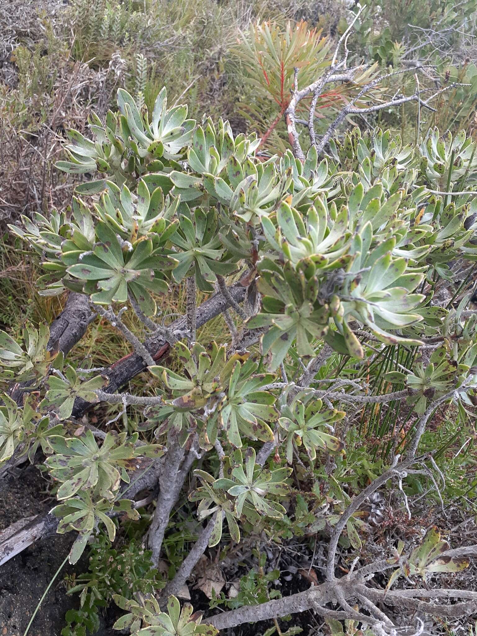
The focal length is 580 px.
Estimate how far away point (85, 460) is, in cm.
71.0
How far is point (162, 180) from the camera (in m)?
0.652
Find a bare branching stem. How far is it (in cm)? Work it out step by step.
Position in the image: (166, 495)
Edges: (154, 565), (175, 433)
Span in pixels = √((175 − 154)² + (565 − 433)²) = 134 px
Actual span ≈ 20.5 cm
Distance = focal length × actual span ÷ span in pixels = 580 × 20.5 ÷ 134 = 88.7 cm
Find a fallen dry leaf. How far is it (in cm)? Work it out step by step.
Position in the image: (208, 577)
Edges: (202, 554), (217, 595)
Span in pixels = √((217 − 202)² + (595 − 554)²) = 44 px
Actual span ≈ 7.5 cm
Distance = focal length × actual span ÷ span in pixels = 580 × 7.5 ÷ 44 = 98.9 cm
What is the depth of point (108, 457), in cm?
72.0
